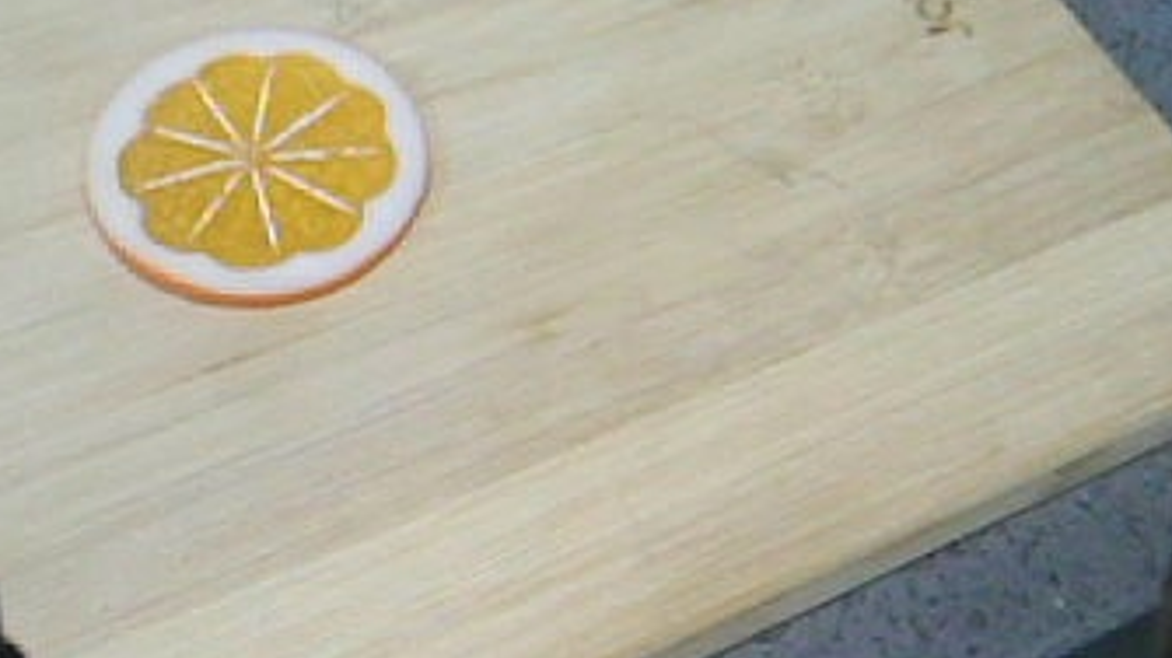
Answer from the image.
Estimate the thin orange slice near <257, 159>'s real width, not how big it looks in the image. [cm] That'd be about 5.6 centimetres.
